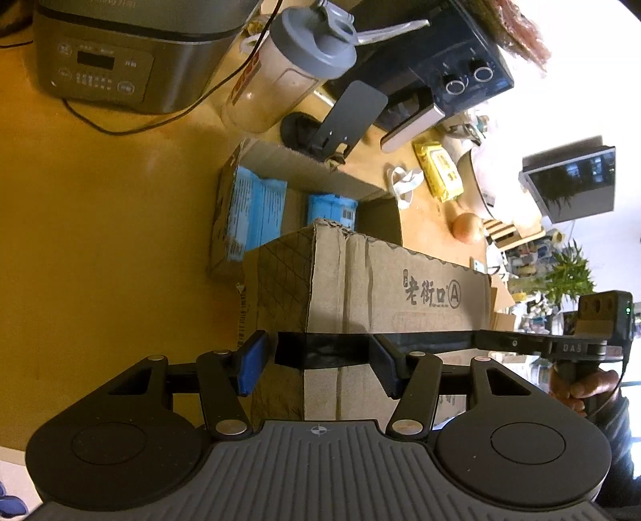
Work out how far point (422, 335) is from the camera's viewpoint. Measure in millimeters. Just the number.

189

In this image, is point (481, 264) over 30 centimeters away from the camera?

Yes.

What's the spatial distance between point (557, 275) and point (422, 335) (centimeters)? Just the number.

195.3

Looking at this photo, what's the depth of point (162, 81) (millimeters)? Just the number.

200

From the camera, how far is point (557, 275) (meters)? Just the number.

1.467

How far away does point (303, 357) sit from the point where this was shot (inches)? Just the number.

5.0

